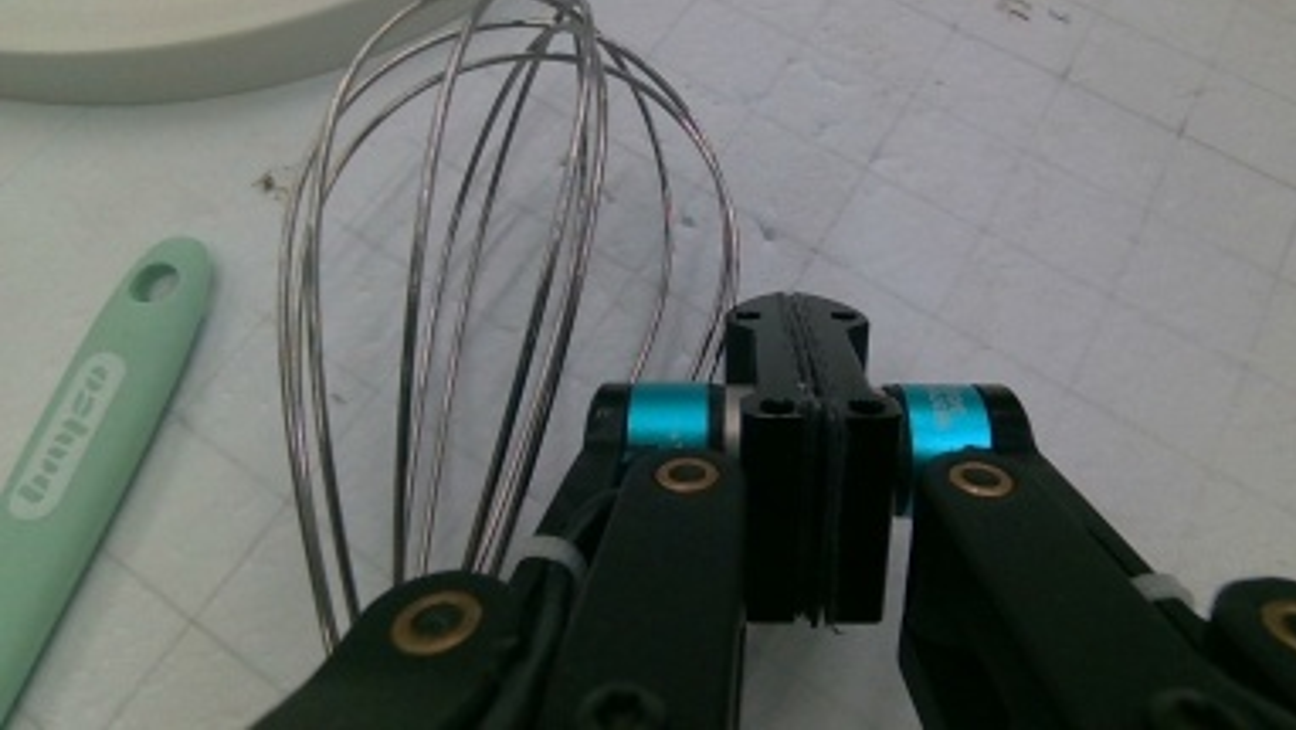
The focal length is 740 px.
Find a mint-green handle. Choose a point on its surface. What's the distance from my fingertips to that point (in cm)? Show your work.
Where the fingertips would meet: at (782, 369), depth ≈ 11.4 cm
Mint-green handle: at (86, 426), depth ≈ 10.7 cm
Forward = object depth - fingertip depth = 10.7 - 11.4 = -0.7 cm
Right of the fingertips ≈ -10.3 cm
Down from the fingertips ≈ 0.8 cm
Straight-line distance = √(forward² + right² + down²) = √((-0.7)² + (-10.3)² + 0.8²) = 10.4 cm
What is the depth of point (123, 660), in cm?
10.2
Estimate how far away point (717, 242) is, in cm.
12.8
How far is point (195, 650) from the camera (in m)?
0.103
